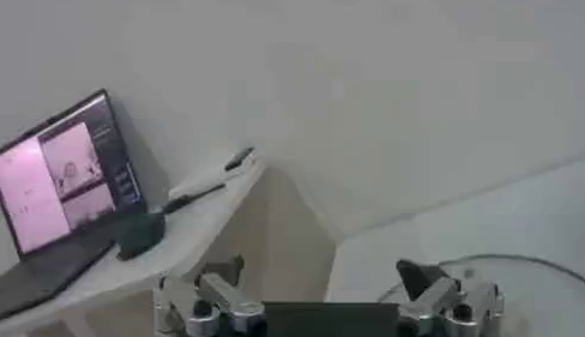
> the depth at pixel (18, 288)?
Pixel (18, 288) is at a depth of 64.5 centimetres.
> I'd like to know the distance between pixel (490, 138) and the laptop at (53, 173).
The straight-line distance between pixel (490, 138) and the laptop at (53, 173) is 87.3 centimetres.
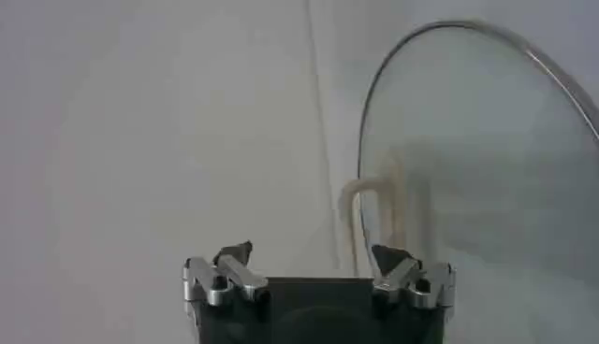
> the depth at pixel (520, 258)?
Pixel (520, 258) is at a depth of 16.2 centimetres.
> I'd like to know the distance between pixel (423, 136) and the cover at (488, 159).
The straight-line distance between pixel (423, 136) and the cover at (488, 159) is 6.5 centimetres.
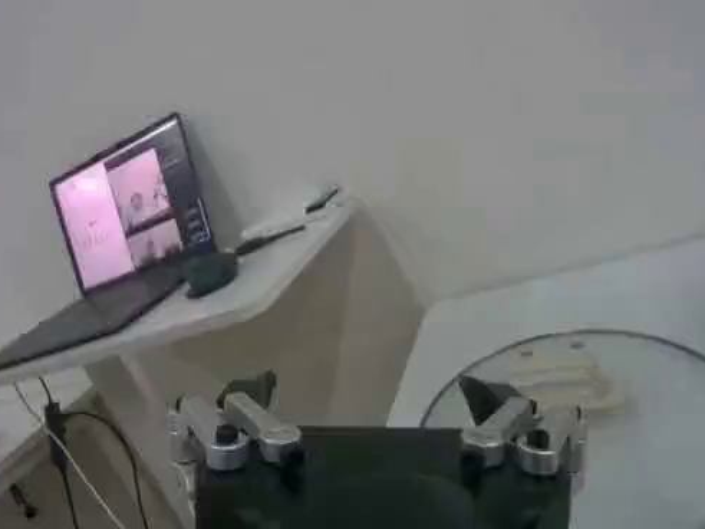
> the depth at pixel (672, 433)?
Pixel (672, 433) is at a depth of 38.6 centimetres.
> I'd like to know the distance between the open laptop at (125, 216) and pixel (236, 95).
The straight-line distance between the open laptop at (125, 216) and pixel (236, 95) is 33.0 centimetres.
